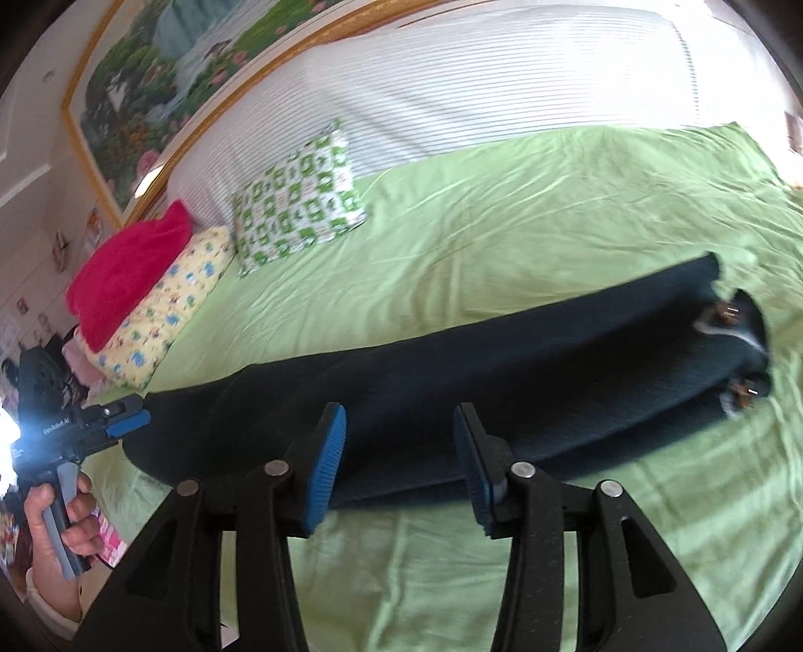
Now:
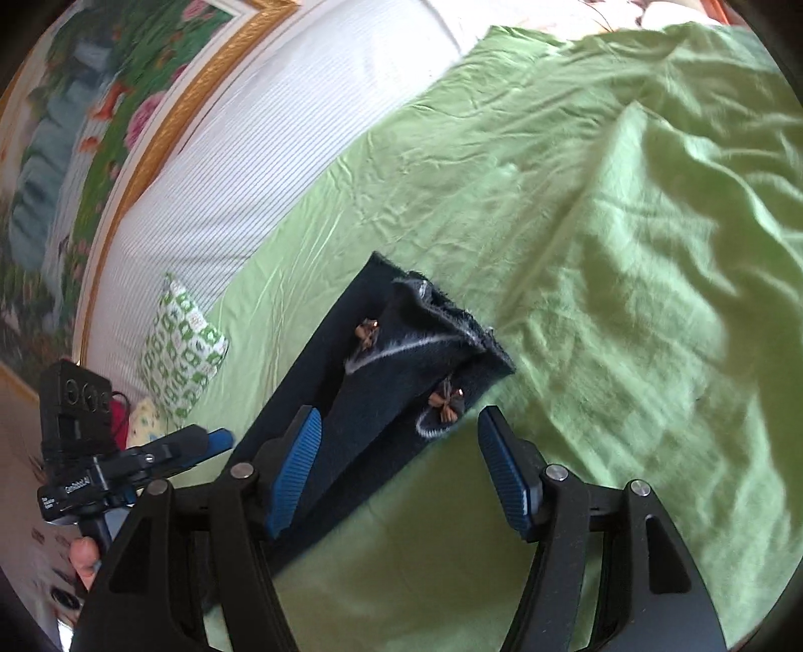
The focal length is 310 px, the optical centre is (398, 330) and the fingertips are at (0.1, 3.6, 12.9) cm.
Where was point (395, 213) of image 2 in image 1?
[647, 217]
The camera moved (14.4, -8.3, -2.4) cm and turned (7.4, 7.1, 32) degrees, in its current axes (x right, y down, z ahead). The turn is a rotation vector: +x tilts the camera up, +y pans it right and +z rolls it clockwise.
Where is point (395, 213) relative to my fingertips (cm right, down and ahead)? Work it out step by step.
Match in image 1: (647, 217)
Lens distortion: too large to triangulate
Depth by eye ≈ 29.5 cm
Right of the camera ≈ -0.3 cm
Down from the camera ≈ -11.8 cm
Offset = (right, down, depth) - fingertips = (-0.3, -11.8, 29.5) - (0.1, 3.6, 12.9) = (-0.4, -15.4, 16.6) cm
Between the fingers? no
